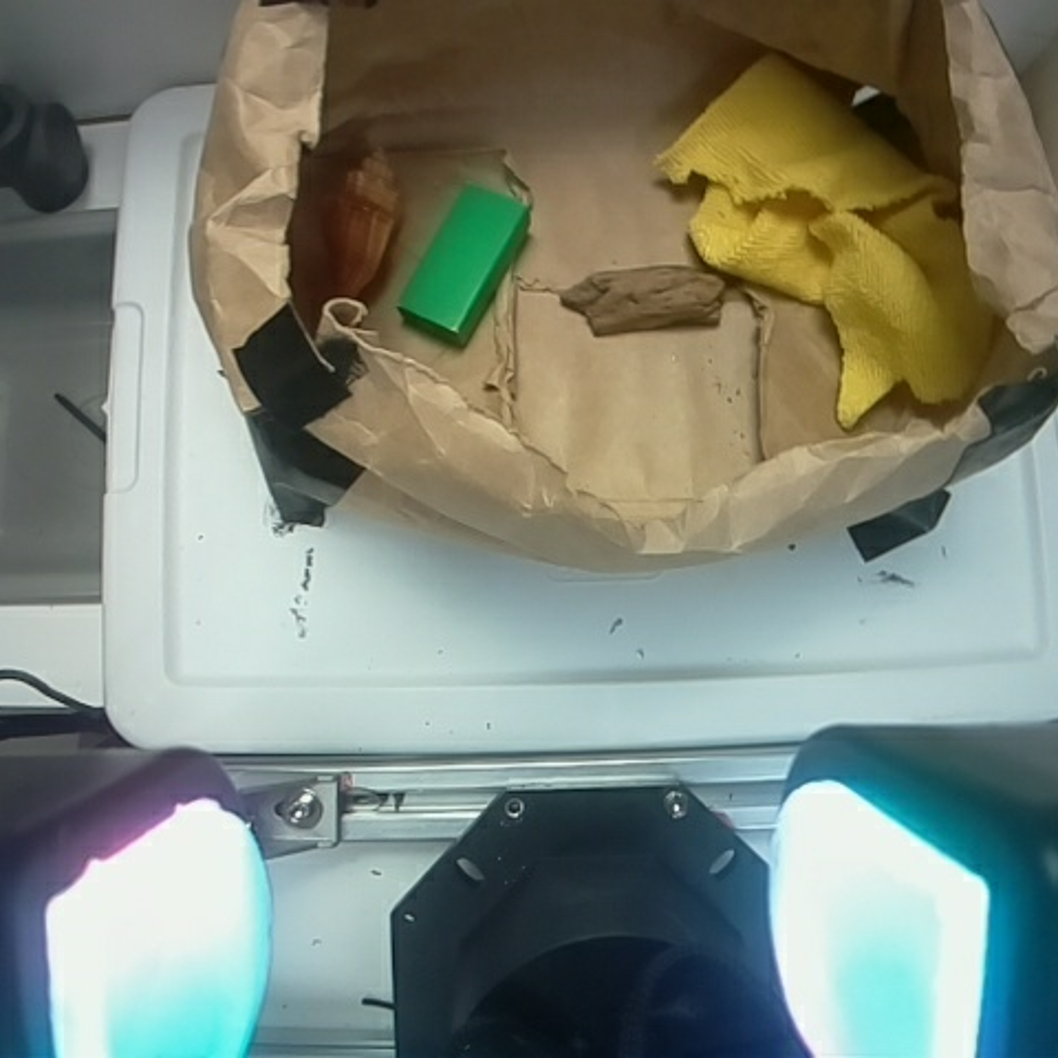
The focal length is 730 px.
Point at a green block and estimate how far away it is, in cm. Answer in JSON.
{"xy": [463, 258], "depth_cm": 28.5}
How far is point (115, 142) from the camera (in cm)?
32.9
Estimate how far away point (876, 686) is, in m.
0.282
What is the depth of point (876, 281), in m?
0.257
